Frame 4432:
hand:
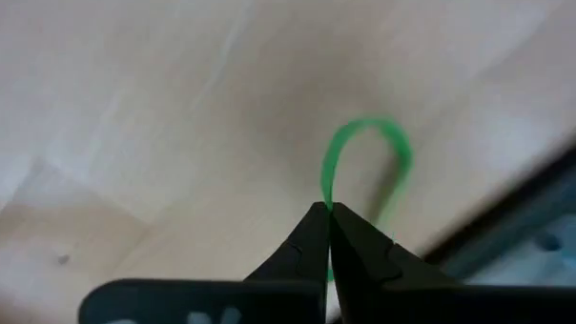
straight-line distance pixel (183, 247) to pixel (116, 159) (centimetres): 4.4
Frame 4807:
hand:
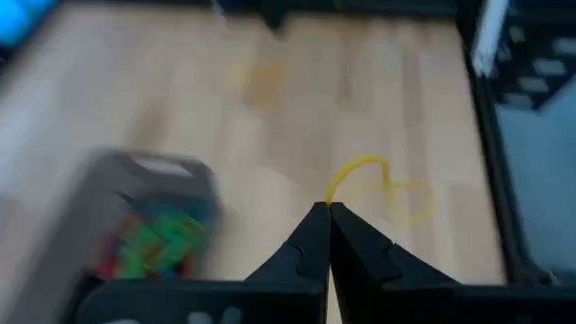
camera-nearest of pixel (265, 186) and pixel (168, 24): pixel (265, 186)
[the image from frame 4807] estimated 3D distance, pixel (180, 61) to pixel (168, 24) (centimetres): 9.6
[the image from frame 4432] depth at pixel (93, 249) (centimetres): 12.8
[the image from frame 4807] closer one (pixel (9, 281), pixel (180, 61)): pixel (9, 281)
